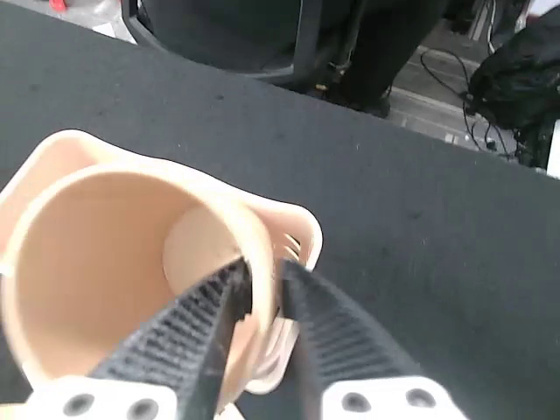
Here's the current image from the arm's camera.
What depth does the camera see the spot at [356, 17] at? 60.7cm, roughly.
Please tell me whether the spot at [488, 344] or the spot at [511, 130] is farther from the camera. I'd go with the spot at [511, 130].
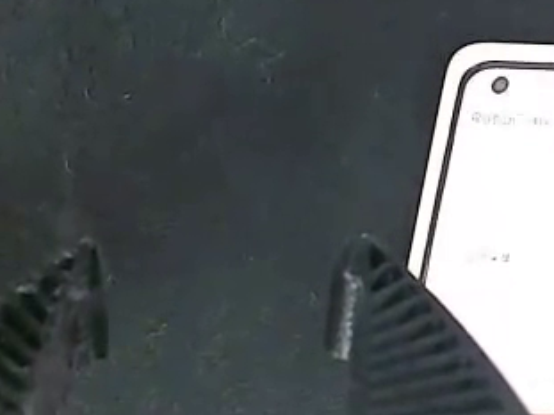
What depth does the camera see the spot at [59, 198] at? 23.2cm, roughly.
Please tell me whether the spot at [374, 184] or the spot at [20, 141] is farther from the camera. I'd go with the spot at [374, 184].
